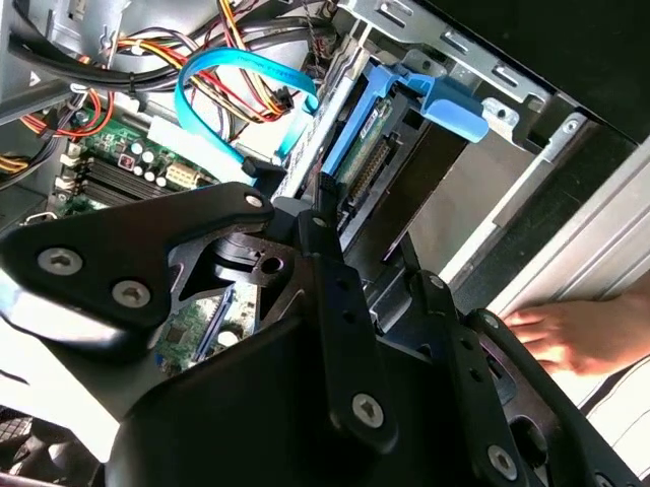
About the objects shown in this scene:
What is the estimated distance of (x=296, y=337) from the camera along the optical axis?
0.082 metres

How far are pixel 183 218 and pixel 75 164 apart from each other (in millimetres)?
259

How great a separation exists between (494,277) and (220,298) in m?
0.267

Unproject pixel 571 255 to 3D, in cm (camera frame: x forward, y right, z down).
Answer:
(38.4, 23.9, 1.3)

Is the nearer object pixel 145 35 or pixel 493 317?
pixel 493 317

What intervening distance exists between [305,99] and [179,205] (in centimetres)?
14.3

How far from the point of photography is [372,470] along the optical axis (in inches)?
2.43

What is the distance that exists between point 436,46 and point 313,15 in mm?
129

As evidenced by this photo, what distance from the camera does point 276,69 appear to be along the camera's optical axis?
0.186 m

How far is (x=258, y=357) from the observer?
74 millimetres

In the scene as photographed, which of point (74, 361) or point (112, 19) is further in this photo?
point (112, 19)

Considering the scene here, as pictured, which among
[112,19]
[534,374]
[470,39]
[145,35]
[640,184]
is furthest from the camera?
[640,184]

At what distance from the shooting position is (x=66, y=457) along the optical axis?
1.013 feet

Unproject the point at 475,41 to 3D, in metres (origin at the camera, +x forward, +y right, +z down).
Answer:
(0.132, 0.050, -0.067)

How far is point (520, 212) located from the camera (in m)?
0.164

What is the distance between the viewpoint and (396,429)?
2.54 inches

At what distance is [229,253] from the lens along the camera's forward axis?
0.109 m
